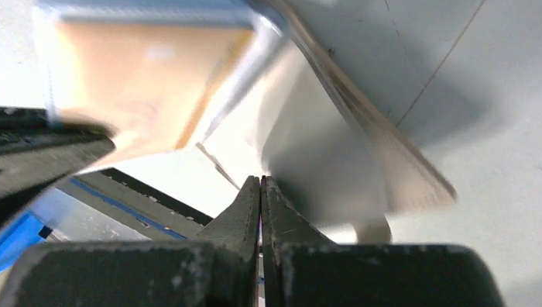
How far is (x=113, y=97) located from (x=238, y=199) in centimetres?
5.1

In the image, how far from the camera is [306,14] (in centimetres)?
9.8

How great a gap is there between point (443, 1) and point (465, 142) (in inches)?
1.94

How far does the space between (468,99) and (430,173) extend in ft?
0.109

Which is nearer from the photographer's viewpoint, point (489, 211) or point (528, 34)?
point (528, 34)

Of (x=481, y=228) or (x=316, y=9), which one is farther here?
(x=481, y=228)

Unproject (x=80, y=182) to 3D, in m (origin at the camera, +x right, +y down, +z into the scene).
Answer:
(-0.195, 0.030, 0.333)

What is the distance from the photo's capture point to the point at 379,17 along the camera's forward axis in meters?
0.090

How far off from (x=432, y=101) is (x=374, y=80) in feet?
0.062

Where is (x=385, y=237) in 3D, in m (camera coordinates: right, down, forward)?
(0.051, 0.038, 0.153)

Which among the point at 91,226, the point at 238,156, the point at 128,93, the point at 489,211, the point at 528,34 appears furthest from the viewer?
the point at 91,226

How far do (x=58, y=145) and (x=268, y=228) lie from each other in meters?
0.074

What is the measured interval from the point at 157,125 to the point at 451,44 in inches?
3.96

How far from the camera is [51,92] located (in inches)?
3.66

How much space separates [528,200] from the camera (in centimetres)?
11.9

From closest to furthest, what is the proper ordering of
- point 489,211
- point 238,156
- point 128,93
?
point 128,93 → point 489,211 → point 238,156

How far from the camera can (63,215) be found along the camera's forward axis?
51.4 centimetres

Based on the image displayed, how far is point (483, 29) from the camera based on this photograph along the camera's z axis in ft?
0.271

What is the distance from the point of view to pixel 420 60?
0.095 meters

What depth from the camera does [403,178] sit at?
128 mm

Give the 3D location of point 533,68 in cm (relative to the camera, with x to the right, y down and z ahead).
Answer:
(6.7, -2.2, 8.5)

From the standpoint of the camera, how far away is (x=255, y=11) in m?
0.097

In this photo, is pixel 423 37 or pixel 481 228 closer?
pixel 423 37
